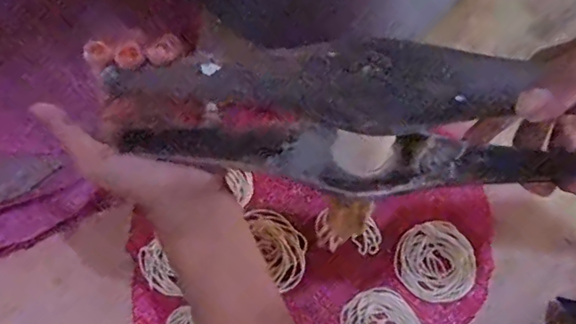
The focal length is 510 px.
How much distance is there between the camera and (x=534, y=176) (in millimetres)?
348

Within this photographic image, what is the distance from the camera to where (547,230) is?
0.498 metres

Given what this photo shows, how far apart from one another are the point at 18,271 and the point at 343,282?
0.297 m

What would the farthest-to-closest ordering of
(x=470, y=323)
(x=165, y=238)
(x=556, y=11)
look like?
(x=556, y=11), (x=470, y=323), (x=165, y=238)

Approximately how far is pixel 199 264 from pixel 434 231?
0.243 m

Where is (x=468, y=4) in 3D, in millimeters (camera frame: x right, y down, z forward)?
(206, -175, 607)

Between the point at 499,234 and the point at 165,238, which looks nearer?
the point at 165,238

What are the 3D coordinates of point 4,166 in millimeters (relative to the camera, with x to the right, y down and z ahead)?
(-265, 7, 484)

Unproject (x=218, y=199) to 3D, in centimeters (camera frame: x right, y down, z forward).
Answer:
(-4.9, 2.9, 36.2)

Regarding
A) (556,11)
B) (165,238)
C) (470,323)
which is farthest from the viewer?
(556,11)

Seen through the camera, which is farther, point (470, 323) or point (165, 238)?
point (470, 323)

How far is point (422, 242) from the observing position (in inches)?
18.98

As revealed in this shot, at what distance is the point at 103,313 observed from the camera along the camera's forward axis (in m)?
0.443

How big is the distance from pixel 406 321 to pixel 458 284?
0.208 feet

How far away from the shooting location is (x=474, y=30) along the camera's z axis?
617mm

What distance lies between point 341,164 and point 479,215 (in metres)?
0.226

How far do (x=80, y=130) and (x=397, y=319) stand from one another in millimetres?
306

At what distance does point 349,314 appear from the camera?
1.474ft

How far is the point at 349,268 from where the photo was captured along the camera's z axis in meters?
0.470

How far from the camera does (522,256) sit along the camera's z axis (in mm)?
487

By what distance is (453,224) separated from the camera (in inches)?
19.34

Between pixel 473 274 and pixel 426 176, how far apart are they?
187 millimetres
